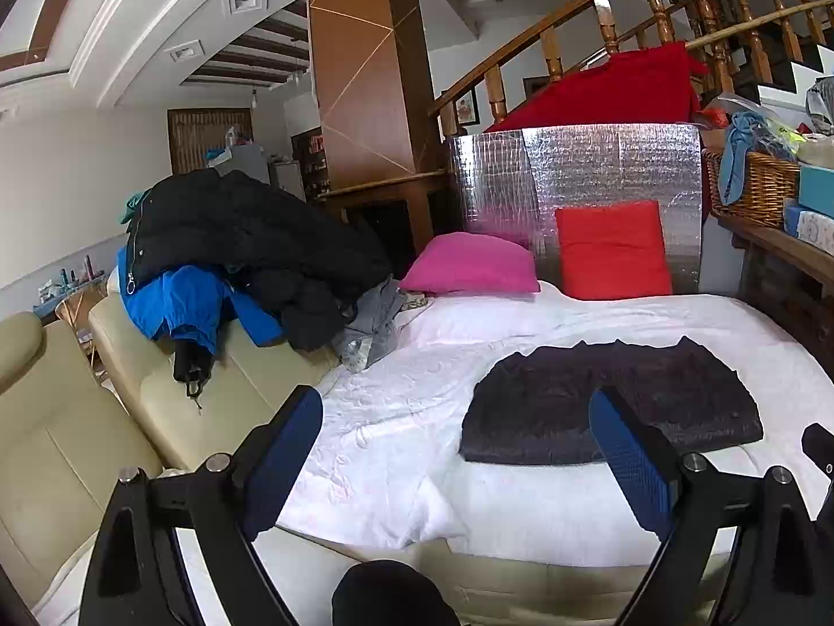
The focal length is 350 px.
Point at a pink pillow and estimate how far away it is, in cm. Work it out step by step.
Pixel: (472, 265)
Opposite edges: (413, 263), (535, 264)
Apparent size = sqrt((535 - 413)**2 + (264 - 263)**2) = 122 px
Physical size ~ 35.9 cm
Depth = focal length * physical size / apparent size = 350 * 35.9 / 122 = 103.0 cm
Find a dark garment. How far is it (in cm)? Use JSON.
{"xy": [655, 385], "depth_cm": 51.9}
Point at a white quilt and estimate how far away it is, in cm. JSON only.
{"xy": [398, 414], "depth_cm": 66.9}
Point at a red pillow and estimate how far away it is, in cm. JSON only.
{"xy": [613, 250], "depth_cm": 111.3}
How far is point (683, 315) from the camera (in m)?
0.841
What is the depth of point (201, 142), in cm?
328.7
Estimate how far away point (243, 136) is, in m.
3.845
